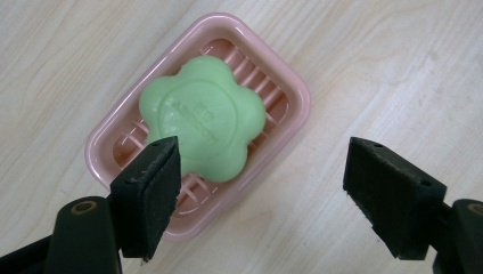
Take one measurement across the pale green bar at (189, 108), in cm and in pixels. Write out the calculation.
Actual span ≈ 6.1 cm
Edges: (158, 78), (245, 162)
Span in pixels = √((245 − 158)² + (162 − 78)²) = 121 px
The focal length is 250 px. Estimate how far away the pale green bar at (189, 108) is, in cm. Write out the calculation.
Distance from the camera = focal length × actual span ÷ span in pixels = 250 × 6.1 ÷ 121 = 12.6 cm
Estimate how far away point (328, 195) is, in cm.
17.1
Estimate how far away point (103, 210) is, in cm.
6.3
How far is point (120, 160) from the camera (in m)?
0.153
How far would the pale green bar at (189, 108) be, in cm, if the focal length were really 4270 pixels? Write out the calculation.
Distance from the camera = focal length × actual span ÷ span in pixels = 4270 × 6.1 ÷ 121 = 215.3 cm
